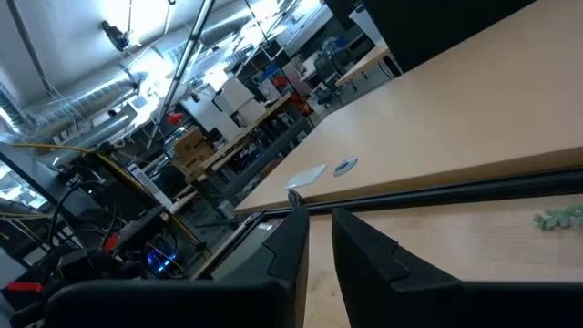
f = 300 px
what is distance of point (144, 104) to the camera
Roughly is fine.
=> 4.0 metres
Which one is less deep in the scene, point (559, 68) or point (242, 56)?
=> point (559, 68)
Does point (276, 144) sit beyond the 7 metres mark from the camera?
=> no
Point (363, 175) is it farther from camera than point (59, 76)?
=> no
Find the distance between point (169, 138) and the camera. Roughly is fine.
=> 4.7 metres
